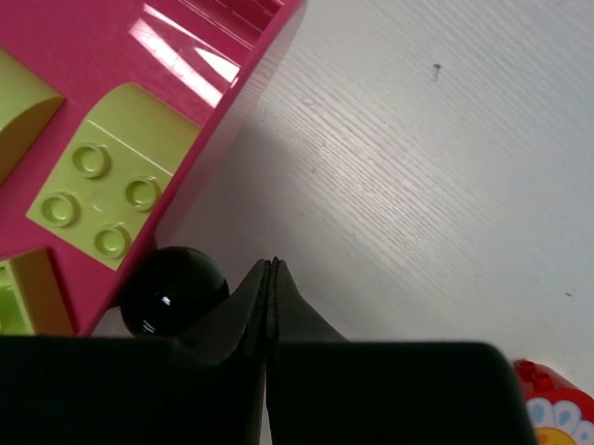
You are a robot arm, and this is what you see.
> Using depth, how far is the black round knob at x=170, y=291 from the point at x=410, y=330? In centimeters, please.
Around 17.3 centimeters, point to point.
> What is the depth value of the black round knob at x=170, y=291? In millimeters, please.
112 millimeters.
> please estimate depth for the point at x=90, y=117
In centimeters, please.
The depth is 10.6 centimeters.
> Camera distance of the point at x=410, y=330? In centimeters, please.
The camera is 24.3 centimeters from the point at x=410, y=330.
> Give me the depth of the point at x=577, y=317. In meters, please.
It's 0.237 meters away.
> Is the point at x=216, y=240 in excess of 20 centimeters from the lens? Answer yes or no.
yes
